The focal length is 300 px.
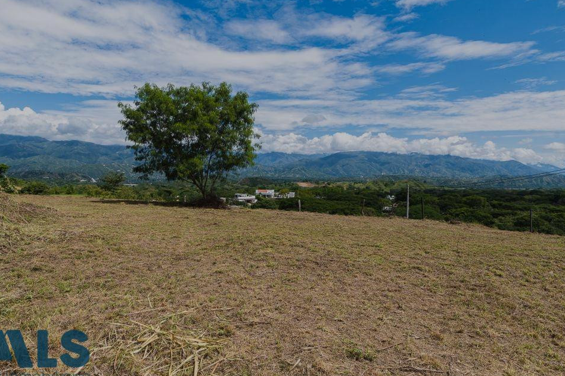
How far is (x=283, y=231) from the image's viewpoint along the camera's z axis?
41.1 ft

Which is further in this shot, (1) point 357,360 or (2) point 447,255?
(2) point 447,255

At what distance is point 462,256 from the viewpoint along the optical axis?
9.65 meters

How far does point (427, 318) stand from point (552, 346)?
1.69 meters

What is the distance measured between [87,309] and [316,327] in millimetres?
3857

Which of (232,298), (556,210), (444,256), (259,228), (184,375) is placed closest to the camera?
(184,375)

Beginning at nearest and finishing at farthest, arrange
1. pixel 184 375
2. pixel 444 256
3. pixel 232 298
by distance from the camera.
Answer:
pixel 184 375
pixel 232 298
pixel 444 256

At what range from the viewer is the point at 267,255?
345 inches

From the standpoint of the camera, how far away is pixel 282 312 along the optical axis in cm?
526

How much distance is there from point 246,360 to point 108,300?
10.2 feet

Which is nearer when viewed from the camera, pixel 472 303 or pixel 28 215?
pixel 472 303

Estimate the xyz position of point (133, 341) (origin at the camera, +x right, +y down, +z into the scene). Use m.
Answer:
(-2.05, 2.11, 4.01)

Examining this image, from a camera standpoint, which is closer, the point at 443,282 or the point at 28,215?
the point at 443,282

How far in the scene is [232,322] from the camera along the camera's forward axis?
4813 millimetres

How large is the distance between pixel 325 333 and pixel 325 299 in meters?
1.33

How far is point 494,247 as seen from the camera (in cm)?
1109

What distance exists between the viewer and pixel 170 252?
874cm

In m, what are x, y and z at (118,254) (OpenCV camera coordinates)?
(-4.58, 1.86, 8.10)

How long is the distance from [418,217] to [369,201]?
64.7ft

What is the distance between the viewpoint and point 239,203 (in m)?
30.0

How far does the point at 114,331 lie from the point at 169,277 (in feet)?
7.99

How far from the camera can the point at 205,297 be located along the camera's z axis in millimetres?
5720

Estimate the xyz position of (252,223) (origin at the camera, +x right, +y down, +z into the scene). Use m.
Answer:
(-1.48, 1.75, 14.65)
